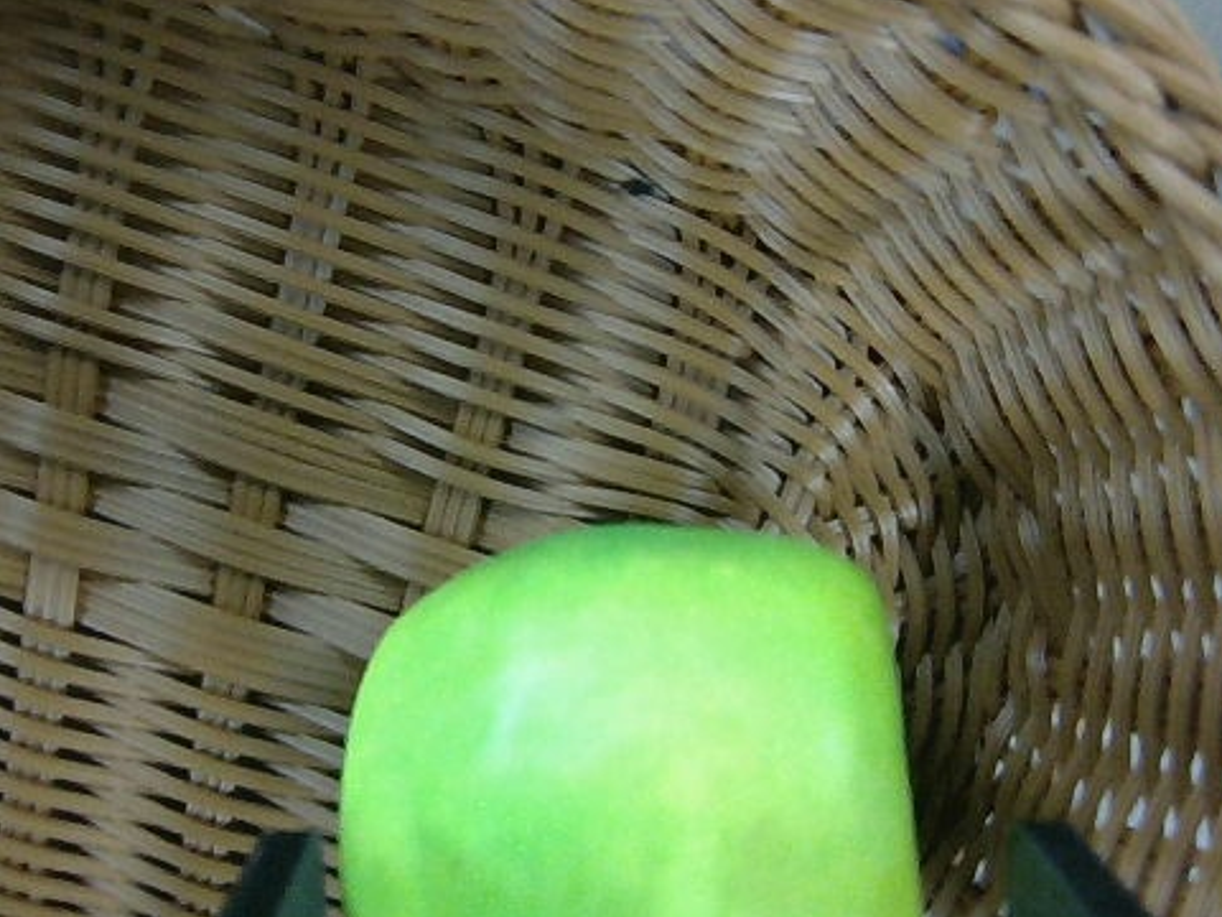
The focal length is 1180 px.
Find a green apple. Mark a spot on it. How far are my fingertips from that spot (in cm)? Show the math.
Where the fingertips would meet: pixel (663, 867), depth ≈ 16.0 cm
Green apple: pixel (627, 808), depth ≈ 13.5 cm
Forward = object depth - fingertip depth = 13.5 - 16.0 = -2.5 cm
Right of the fingertips ≈ -0.6 cm
Down from the fingertips ≈ -1.6 cm
Total distance = sqrt(forward^2 + right^2 + down^2) = sqrt((-2.5)^2 + (-0.6)^2 + (-1.6)^2) = 3.0 cm
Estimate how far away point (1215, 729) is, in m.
0.159
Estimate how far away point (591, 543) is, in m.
0.155
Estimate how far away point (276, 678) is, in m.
0.200
